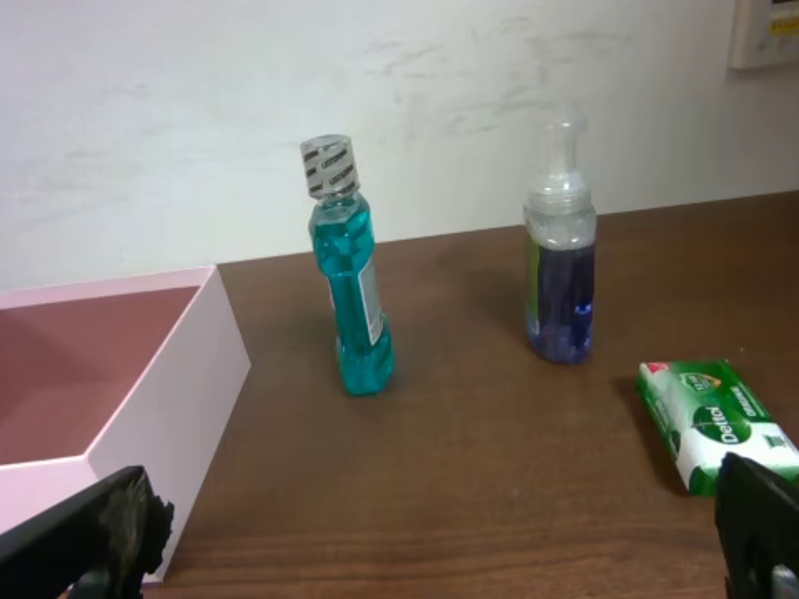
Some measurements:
> If you were moving the green Dettol pack instead, would you move it right or left, as the camera sees it, to put it dead centre?
[1] right
[2] left
[2] left
> Would cropping away the left half of the photo leave the green Dettol pack in it?
[1] no
[2] yes
[2] yes
